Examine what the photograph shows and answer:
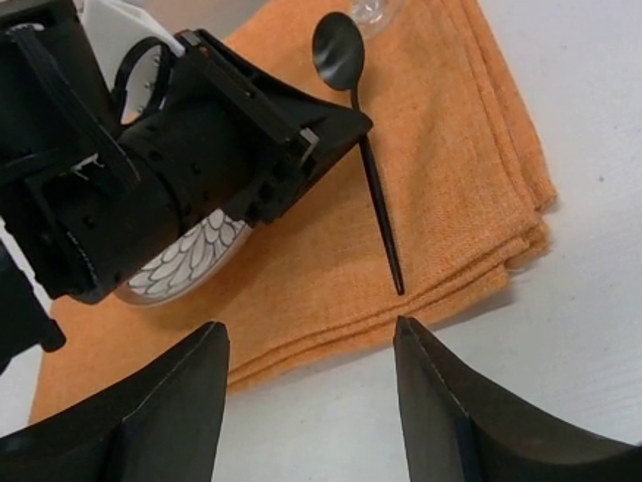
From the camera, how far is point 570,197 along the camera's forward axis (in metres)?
0.30

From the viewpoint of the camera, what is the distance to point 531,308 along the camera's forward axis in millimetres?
286

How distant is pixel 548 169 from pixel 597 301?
0.265 feet

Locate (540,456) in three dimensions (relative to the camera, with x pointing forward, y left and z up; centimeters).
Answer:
(6.1, -2.3, -2.3)

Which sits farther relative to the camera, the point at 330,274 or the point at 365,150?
the point at 365,150

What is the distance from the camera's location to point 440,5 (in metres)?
0.39

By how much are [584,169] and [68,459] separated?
294mm

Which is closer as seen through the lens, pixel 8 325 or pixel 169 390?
pixel 169 390

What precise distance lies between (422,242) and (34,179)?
191mm

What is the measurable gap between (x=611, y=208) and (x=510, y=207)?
0.05 metres

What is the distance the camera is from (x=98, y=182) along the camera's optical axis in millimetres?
239

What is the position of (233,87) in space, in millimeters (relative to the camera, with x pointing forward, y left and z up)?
(289, 43, 76)

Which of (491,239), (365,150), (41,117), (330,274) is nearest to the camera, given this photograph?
(41,117)

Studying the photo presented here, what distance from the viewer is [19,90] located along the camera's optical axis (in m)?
0.20

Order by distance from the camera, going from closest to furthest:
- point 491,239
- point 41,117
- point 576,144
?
1. point 41,117
2. point 491,239
3. point 576,144

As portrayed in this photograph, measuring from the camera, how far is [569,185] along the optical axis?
301 mm

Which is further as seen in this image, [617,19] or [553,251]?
[617,19]

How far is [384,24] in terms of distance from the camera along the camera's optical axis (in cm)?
43.4

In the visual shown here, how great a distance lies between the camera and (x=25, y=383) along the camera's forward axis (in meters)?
0.58

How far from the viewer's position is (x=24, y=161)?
0.21 meters

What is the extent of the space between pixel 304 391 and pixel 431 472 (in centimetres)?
26.6

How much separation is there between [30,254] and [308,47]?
0.32 m

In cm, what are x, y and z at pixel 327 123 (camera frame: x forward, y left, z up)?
(34.5, -0.4, 6.9)
